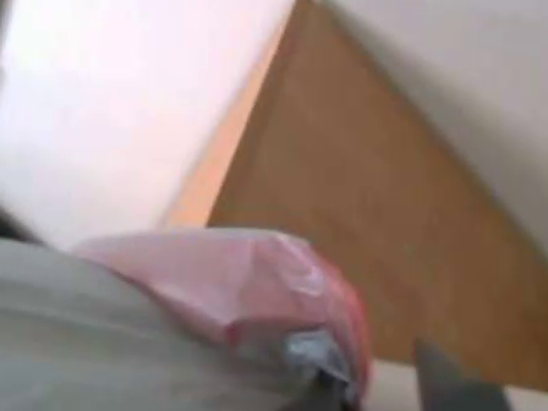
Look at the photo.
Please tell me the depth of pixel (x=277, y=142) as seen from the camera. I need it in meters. The camera is 0.442 meters from pixel (x=277, y=142).
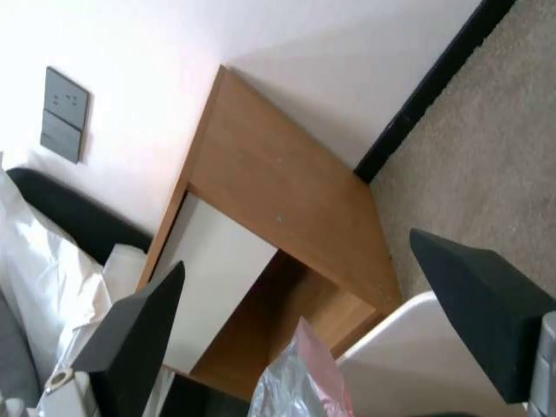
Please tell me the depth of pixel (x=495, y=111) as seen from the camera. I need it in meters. The camera is 0.502 meters from pixel (x=495, y=111).
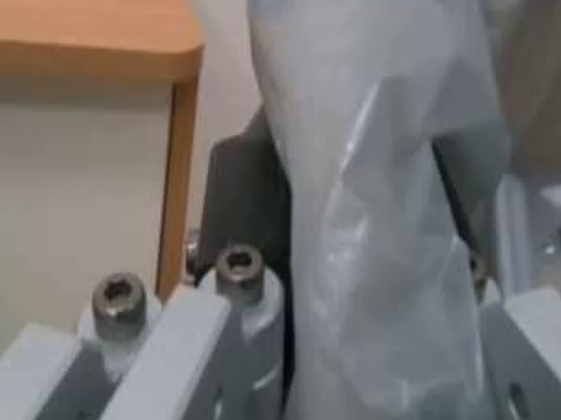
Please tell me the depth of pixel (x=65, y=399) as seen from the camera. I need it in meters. The camera is 0.081 meters from pixel (x=65, y=399).
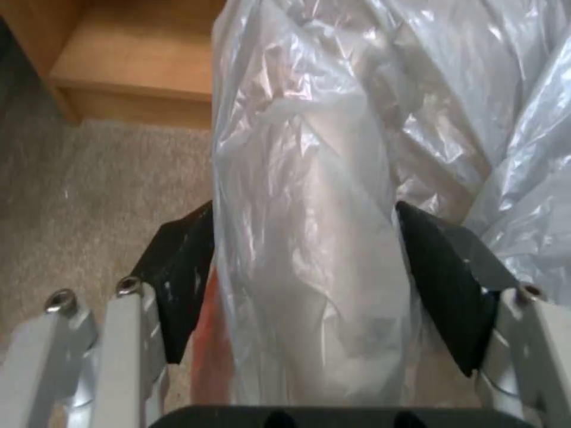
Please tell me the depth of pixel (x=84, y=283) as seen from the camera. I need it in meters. The camera is 0.343 meters from pixel (x=84, y=283).
